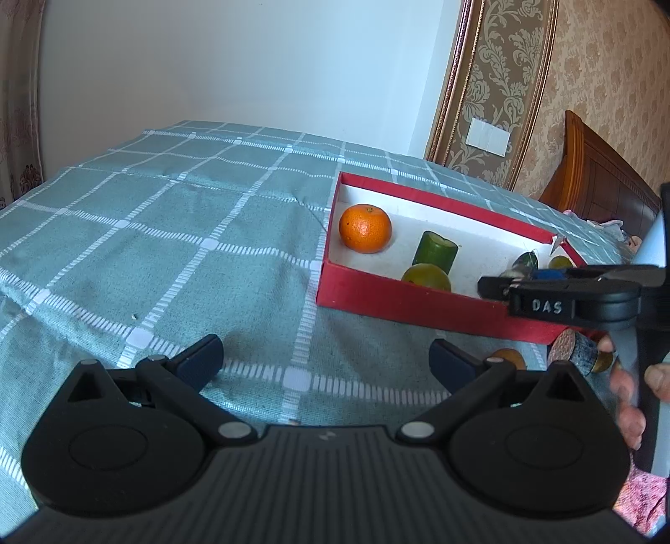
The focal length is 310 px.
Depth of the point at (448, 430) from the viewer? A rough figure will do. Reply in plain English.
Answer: It's 6 centimetres away.
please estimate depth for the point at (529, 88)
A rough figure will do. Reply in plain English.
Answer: Looks like 75 centimetres.
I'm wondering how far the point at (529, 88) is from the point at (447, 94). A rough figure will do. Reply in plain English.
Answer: Roughly 36 centimetres.
